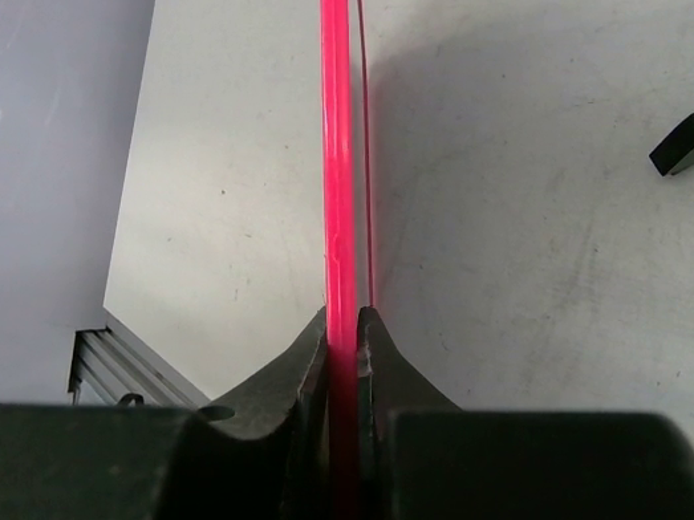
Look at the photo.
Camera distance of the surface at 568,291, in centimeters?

28.6 centimeters, roughly.

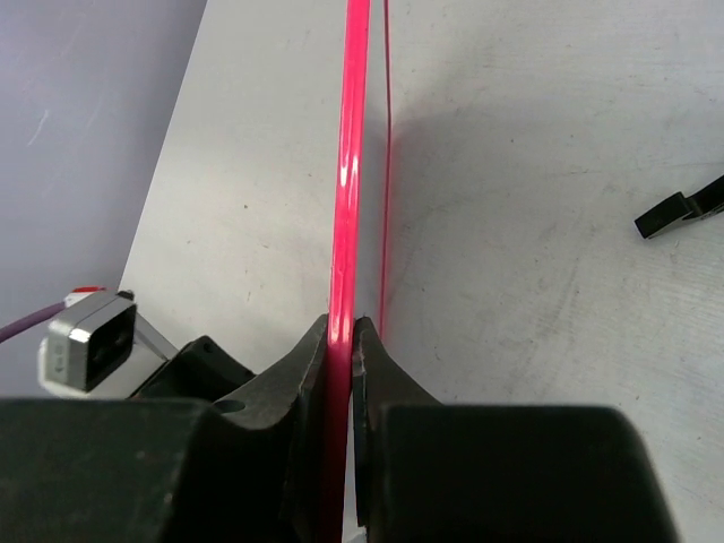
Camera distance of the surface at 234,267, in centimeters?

52.9 centimeters, roughly.

